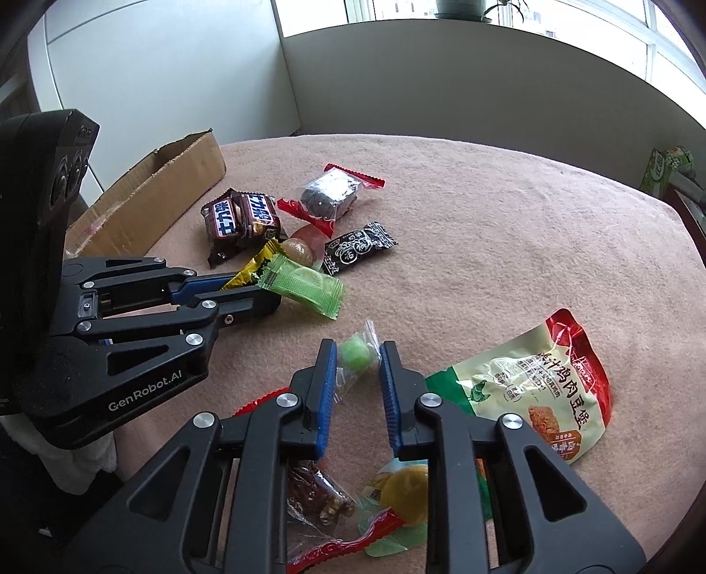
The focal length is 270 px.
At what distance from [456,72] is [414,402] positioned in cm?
72.0

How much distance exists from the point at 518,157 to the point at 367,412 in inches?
11.61

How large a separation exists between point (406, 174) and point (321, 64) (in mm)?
621

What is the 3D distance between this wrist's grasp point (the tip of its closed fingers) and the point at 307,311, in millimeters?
41

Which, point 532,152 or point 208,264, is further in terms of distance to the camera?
point 532,152

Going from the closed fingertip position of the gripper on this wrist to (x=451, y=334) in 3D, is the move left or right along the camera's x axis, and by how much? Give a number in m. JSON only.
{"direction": "right", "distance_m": 0.048}

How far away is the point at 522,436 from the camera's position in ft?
0.18

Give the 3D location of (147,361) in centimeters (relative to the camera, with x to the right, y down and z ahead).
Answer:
(-7.0, 2.8, 6.9)

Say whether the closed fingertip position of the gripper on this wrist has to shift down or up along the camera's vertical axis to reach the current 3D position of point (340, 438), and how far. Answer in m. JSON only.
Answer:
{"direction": "down", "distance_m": 0.034}

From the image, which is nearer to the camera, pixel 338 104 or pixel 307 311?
pixel 307 311

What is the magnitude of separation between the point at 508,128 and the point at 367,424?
743 mm

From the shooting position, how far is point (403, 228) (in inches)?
7.46

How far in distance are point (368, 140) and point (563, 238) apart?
0.792 ft

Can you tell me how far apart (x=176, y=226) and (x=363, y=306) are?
9.09 inches

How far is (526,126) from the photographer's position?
514 millimetres

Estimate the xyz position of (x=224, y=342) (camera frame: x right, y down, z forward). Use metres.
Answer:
(-0.077, 0.038, 0.145)

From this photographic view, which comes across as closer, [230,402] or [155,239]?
[230,402]

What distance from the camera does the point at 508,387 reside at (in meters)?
0.10

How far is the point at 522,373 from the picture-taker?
102mm

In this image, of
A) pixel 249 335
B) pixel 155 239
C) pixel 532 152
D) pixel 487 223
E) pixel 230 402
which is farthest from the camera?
pixel 532 152

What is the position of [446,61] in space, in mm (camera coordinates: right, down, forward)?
(224, -528, 475)

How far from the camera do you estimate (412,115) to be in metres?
0.63

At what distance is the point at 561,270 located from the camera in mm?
145

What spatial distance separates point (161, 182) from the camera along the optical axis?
214 millimetres

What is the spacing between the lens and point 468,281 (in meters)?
0.15

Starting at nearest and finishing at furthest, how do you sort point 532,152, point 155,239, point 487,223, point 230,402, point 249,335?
point 230,402, point 249,335, point 487,223, point 155,239, point 532,152

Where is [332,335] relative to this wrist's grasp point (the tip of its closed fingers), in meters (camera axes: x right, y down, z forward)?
(-0.012, -0.007, 0.012)
